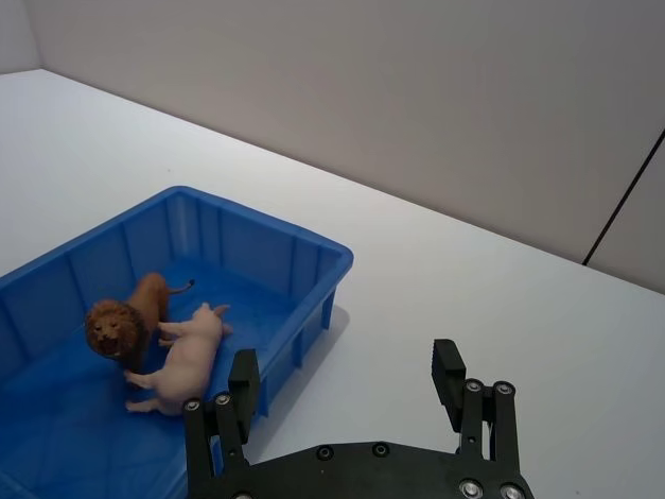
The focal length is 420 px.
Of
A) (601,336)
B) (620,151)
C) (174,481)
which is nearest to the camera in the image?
(174,481)

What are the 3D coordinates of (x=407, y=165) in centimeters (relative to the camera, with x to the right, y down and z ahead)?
(9.7, -10.9, 53.8)

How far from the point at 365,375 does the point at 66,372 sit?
214 mm

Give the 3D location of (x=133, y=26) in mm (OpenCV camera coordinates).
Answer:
(-302, -338, 627)

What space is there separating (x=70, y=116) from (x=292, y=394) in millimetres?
577

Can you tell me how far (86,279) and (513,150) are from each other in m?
0.442

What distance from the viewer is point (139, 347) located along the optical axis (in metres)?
0.269

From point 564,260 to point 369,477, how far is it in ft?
1.547

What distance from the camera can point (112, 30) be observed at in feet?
2.129

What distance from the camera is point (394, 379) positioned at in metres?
0.324

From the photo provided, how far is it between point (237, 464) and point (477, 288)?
0.353 m

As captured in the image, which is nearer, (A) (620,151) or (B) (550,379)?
(B) (550,379)

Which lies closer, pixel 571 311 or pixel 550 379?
pixel 550 379

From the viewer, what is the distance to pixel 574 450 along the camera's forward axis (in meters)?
0.295

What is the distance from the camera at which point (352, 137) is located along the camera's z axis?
1.818ft

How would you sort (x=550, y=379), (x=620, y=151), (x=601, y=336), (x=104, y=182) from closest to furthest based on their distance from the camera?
(x=550, y=379) → (x=601, y=336) → (x=620, y=151) → (x=104, y=182)

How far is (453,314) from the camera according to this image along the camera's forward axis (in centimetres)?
39.2

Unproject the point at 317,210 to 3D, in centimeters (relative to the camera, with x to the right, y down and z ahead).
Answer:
(-1.8, -4.7, 50.6)

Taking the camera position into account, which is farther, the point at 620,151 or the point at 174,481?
the point at 620,151

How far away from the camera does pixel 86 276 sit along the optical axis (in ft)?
1.008

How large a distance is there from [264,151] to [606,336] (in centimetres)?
48.1

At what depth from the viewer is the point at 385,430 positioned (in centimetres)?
28.8

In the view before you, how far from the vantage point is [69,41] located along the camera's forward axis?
707 millimetres
